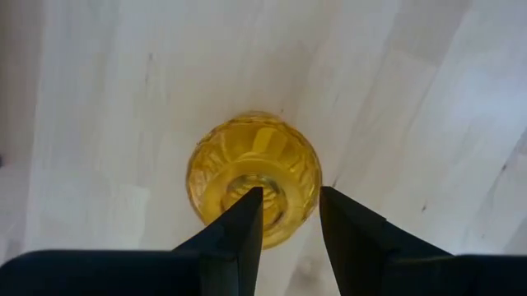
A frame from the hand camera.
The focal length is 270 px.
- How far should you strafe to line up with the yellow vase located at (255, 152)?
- Left 1.6 centimetres
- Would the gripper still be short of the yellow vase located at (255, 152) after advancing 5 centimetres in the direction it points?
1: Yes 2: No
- 2
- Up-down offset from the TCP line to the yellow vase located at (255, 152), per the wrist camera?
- Up 0.7 centimetres
